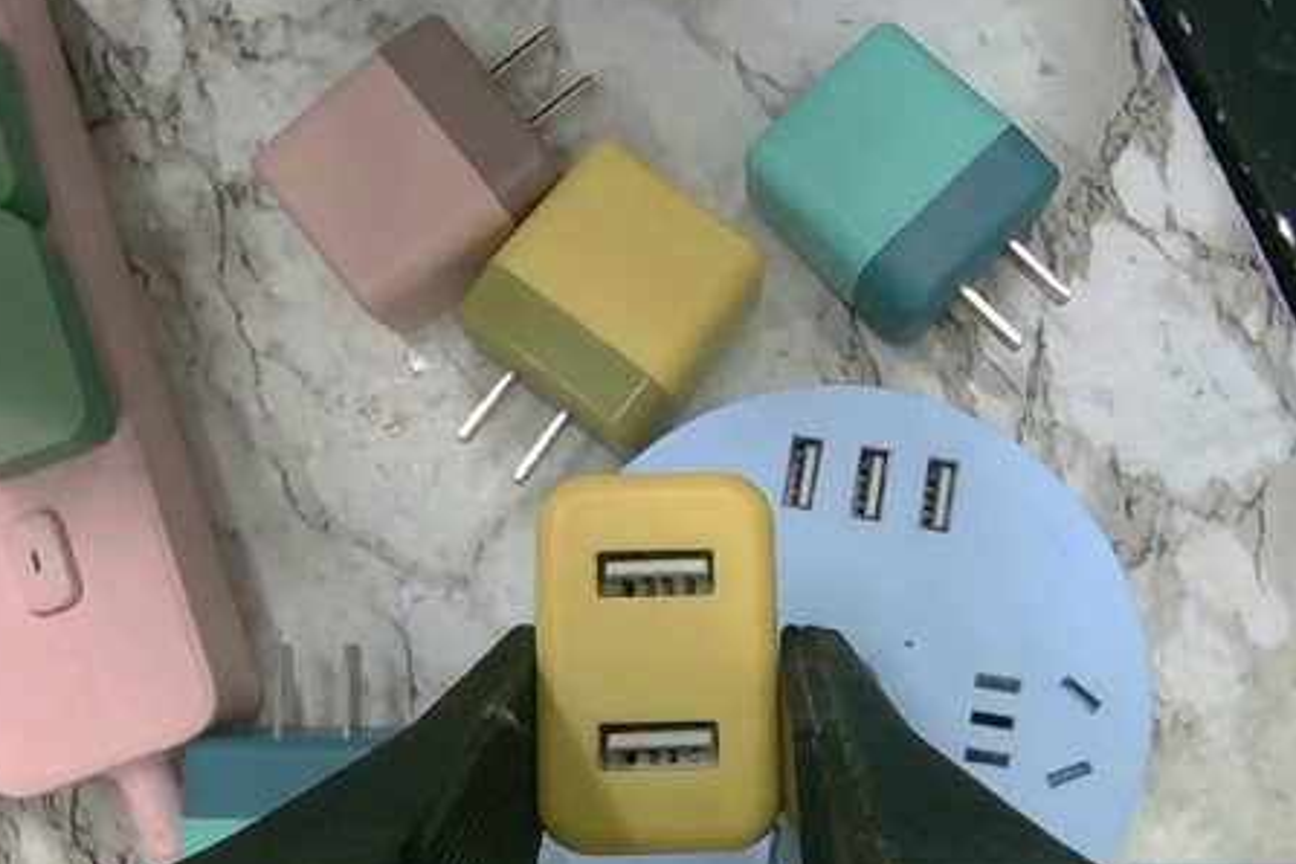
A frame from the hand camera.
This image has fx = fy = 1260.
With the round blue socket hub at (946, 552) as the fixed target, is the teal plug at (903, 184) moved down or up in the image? down
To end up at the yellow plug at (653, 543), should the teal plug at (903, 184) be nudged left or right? left
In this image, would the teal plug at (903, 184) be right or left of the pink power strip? right
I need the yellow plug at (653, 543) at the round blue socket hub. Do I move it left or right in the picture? right
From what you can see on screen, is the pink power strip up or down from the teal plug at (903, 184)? down
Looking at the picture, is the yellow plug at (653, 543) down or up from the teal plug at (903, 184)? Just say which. down
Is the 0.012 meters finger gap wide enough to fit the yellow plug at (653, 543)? no
